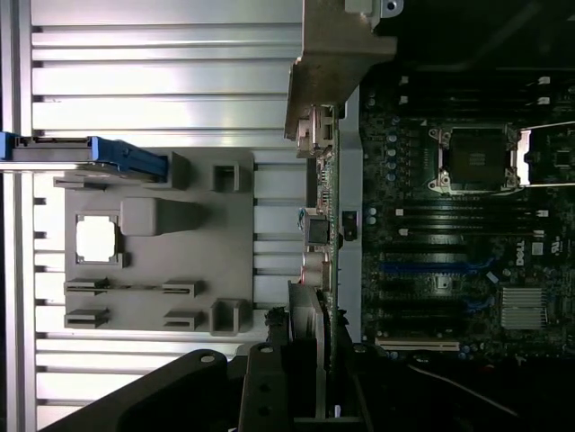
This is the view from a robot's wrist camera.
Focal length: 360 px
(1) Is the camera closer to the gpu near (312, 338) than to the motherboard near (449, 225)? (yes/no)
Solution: yes
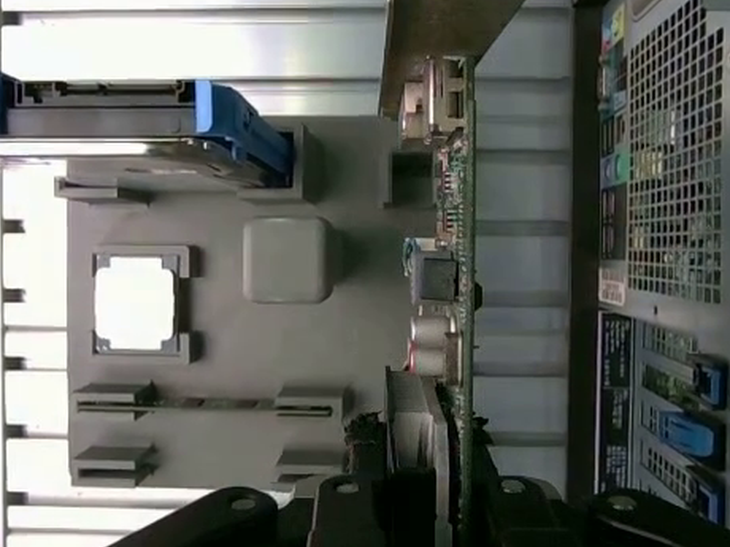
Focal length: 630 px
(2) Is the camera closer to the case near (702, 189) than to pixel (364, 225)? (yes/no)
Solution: yes
